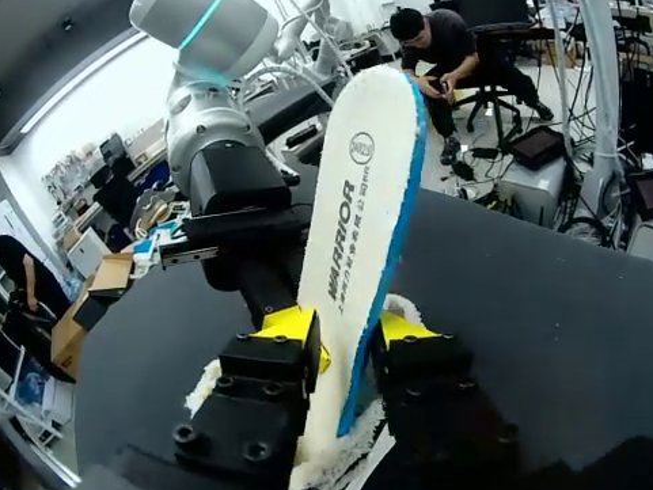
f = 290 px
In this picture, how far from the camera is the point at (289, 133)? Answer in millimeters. It's roughly 2152mm from the lens.
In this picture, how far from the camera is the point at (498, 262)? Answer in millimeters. It's roughly 215mm from the lens.
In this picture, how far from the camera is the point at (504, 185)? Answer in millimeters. It's roughly 877mm from the lens.
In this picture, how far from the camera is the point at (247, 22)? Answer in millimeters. It's roughly 218mm from the lens.
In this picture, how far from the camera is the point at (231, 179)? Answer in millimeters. It's roughly 187mm from the lens.
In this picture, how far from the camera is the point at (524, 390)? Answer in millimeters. It's roughly 138mm from the lens.
